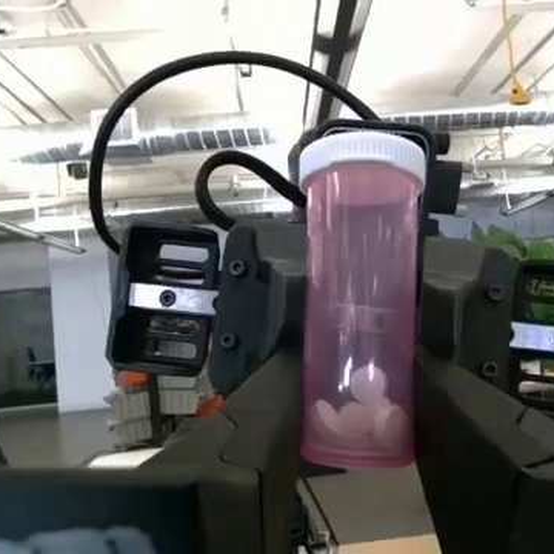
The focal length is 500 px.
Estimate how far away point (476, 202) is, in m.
5.292
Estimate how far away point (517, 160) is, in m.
5.008
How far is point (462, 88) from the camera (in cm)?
415.0
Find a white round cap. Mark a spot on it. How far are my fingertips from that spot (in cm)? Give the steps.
Where the fingertips would meet: pixel (350, 364), depth ≈ 10.9 cm
White round cap: pixel (359, 145), depth ≈ 9.8 cm
Ahead = object depth - fingertip depth = 9.8 - 10.9 = -1.1 cm
Right of the fingertips ≈ 0.1 cm
Down from the fingertips ≈ -4.5 cm
Straight-line distance = sqrt(ahead^2 + right^2 + down^2) = sqrt((-1.1)^2 + 0.1^2 + (-4.5)^2) = 4.6 cm
